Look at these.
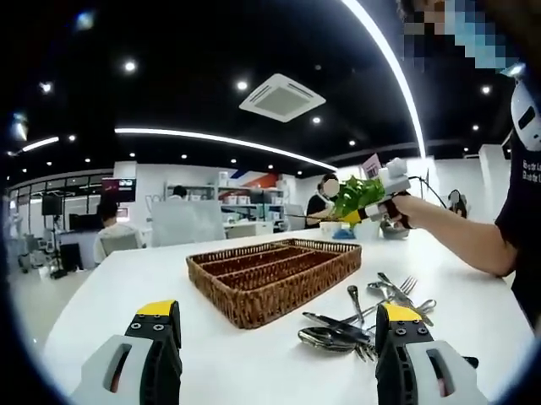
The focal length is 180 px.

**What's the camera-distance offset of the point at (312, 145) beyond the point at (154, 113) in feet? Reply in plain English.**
Compared with the point at (154, 113), the point at (312, 145) is farther from the lens by 6.5 ft.

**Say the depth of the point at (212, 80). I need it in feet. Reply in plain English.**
The distance from the camera to the point at (212, 80) is 5.5 ft.

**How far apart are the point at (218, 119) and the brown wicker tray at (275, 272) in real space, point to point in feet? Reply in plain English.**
The direct distance between the point at (218, 119) and the brown wicker tray at (275, 272) works out to 10.5 ft.

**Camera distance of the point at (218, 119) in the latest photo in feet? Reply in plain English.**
The point at (218, 119) in the latest photo sits 8.8 ft from the camera.

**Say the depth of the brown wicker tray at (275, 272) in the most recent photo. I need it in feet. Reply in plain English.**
The distance from the camera to the brown wicker tray at (275, 272) in the most recent photo comes out to 1.0 ft.

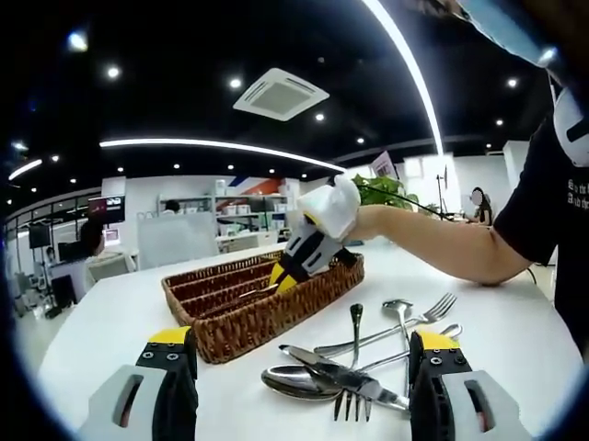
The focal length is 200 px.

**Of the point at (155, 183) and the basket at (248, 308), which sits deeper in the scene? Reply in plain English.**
Comparing the basket at (248, 308) and the point at (155, 183), the more distant object is the point at (155, 183).

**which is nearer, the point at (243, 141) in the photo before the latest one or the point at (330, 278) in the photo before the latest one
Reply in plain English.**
Of the point at (330, 278) in the photo before the latest one and the point at (243, 141) in the photo before the latest one, the one nearer the lens is the point at (330, 278) in the photo before the latest one.

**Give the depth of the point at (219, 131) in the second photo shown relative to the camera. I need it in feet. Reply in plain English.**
In camera coordinates, the point at (219, 131) in the second photo shown has a depth of 9.6 ft.

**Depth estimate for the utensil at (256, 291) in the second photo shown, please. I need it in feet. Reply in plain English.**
From the lens, the utensil at (256, 291) in the second photo shown is about 1.0 ft away.

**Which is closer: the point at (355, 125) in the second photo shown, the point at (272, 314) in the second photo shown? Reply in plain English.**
Of the two, the point at (355, 125) in the second photo shown and the point at (272, 314) in the second photo shown, the one nearest the camera is the point at (272, 314) in the second photo shown.

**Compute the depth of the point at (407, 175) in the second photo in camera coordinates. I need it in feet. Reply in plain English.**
As far as I can tell, the point at (407, 175) in the second photo is 13.9 ft from the camera.

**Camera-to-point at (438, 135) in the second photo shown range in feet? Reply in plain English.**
As far as I can tell, the point at (438, 135) in the second photo shown is 9.7 ft from the camera.

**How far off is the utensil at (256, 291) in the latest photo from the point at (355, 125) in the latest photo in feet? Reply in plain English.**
The distance of the point at (355, 125) in the latest photo from the utensil at (256, 291) in the latest photo is about 12.6 ft.

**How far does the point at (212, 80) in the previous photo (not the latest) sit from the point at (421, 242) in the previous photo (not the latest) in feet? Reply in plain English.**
The Euclidean distance from the point at (421, 242) in the previous photo (not the latest) to the point at (212, 80) in the previous photo (not the latest) measures 8.7 ft.

